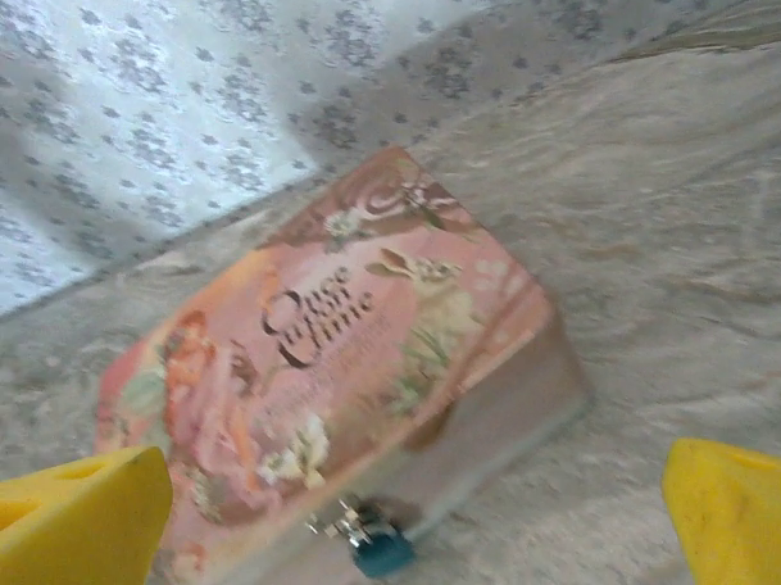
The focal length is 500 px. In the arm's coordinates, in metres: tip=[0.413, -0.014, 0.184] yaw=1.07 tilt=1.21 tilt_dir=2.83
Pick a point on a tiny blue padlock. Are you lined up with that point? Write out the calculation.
Tiny blue padlock: at (381, 553)
Going straight down, the gripper lands: below the image
Offset right in the image ≈ -0.083 m
Offset up in the image ≈ 0.020 m
Image right, in the arm's axes = (cos(yaw), sin(yaw)) = (cos(1.07), sin(1.07)) = (0.480, 0.877)
Image up, in the arm's axes = (-sin(yaw), cos(yaw)) = (-0.877, 0.480)
Move = offset right × image right + offset up × image up = -0.083 × (0.480, 0.877) + 0.020 × (-0.877, 0.480) = (-0.057, -0.063) m
New position = tip + move = (0.413, -0.014) + (-0.057, -0.063) = (0.356, -0.077) m
Length of the move = √((-0.057)² + (-0.063)²) = 0.085 m
Lined up (within 0.02 m)? 0.085 ≥ 0.02, so no
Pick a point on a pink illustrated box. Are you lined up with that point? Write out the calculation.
Pink illustrated box: at (334, 367)
Going straight down, the gripper lands: below the image
Offset right in the image ≈ -0.081 m
Offset up in the image ≈ 0.088 m
Image right, in the arm's axes = (cos(yaw), sin(yaw)) = (cos(1.07), sin(1.07)) = (0.480, 0.877)
Image up, in the arm's axes = (-sin(yaw), cos(yaw)) = (-0.877, 0.480)
Move = offset right × image right + offset up × image up = -0.081 × (0.480, 0.877) + 0.088 × (-0.877, 0.480) = (-0.116, -0.029) m
New position = tip + move = (0.413, -0.014) + (-0.116, -0.029) = (0.297, -0.043) m
Length of the move = √((-0.116)² + (-0.029)²) = 0.120 m
Lined up (within 0.02 m)? 0.120 ≥ 0.02, so no
